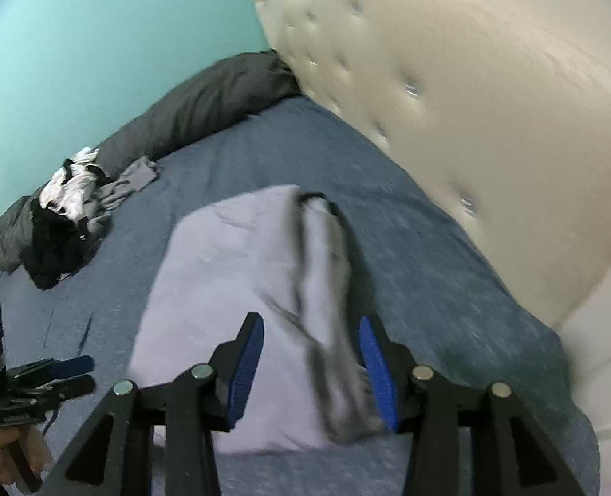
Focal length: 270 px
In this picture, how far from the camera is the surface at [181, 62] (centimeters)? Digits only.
88.7

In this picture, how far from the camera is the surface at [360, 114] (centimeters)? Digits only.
42.2

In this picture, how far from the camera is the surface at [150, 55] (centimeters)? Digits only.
80.6

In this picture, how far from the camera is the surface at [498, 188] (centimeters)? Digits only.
19.0

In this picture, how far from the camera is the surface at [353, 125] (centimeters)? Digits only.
48.3

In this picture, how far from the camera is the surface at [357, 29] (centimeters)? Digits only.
27.5

